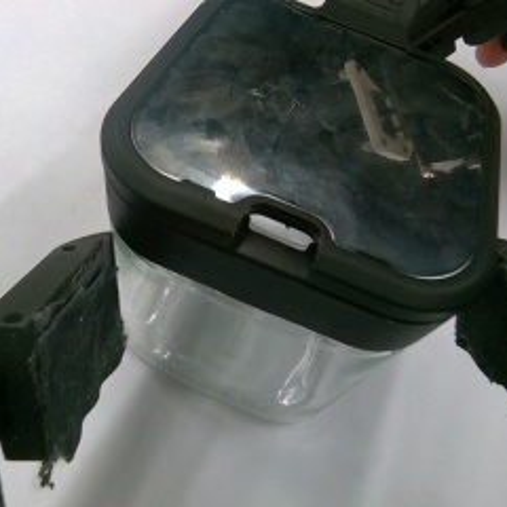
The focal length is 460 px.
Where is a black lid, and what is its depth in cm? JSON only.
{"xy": [301, 127], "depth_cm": 9.5}
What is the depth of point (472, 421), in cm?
15.5
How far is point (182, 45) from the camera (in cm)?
10.3
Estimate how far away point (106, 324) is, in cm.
8.9
